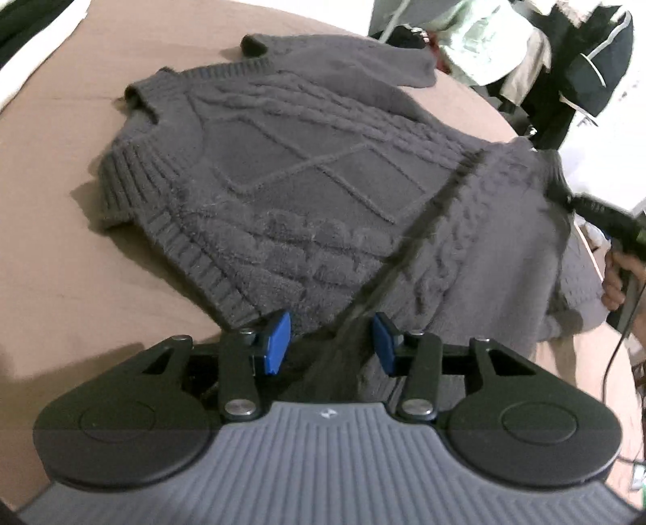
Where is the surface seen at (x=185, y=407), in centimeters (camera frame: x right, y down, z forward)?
(-3.5, 3.6, 6.1)

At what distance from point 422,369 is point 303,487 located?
49mm

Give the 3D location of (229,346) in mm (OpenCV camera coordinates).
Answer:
(-33, 28, 92)

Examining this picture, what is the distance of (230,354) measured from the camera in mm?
87

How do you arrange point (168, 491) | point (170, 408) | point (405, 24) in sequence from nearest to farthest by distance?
point (168, 491) < point (170, 408) < point (405, 24)

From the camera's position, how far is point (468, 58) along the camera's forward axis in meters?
0.978

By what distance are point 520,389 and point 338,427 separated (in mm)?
50

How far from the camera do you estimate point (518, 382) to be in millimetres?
66

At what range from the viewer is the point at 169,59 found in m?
0.249

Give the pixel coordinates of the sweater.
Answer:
(323, 190)

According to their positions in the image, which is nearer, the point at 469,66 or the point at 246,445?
the point at 246,445

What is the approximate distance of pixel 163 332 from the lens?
13.1 centimetres

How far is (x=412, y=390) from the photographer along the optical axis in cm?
7.0

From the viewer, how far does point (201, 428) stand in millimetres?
55

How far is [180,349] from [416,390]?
7.4 centimetres

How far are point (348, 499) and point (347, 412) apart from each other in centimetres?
2.5

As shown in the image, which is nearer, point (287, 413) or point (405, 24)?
point (287, 413)

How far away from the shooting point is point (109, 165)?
131 millimetres

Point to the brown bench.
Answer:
(61,250)
